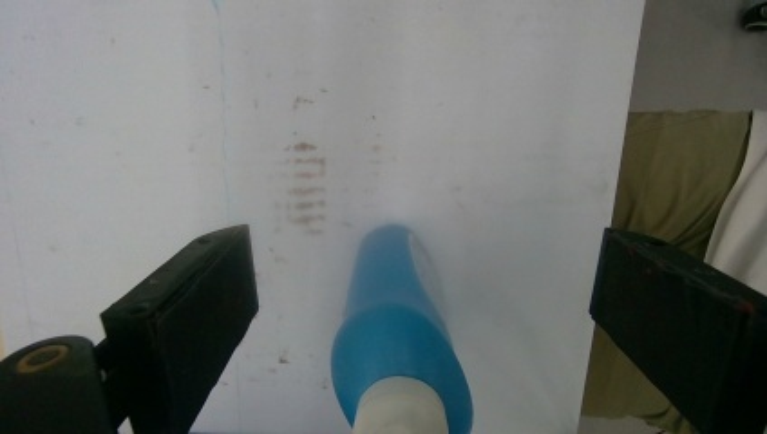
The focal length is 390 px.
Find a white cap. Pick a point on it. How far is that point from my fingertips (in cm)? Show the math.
Where the fingertips would meet: at (417, 243), depth ~ 11.4 cm
White cap: at (400, 409), depth ~ 12.5 cm
Ahead = object depth - fingertip depth = 12.5 - 11.4 = 1.1 cm
Right of the fingertips ~ -0.4 cm
Down from the fingertips ~ 5.4 cm
Total distance = sqrt(ahead**2 + right**2 + down**2) = sqrt(1.1**2 + (-0.4)**2 + 5.4**2) = 5.5 cm
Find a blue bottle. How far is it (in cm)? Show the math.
Pixel: (393, 339)
Opposite edges: (331, 359), (443, 324)
Size in the image = sqrt((443 - 331)**2 + (359 - 324)**2) = 117 px
Real size ~ 4.8 cm
Depth = focal length * real size / size in the image = 390 * 4.8 / 117 = 16.0 cm
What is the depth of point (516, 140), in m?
0.29
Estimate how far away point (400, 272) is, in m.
0.21
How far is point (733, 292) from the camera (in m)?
0.06
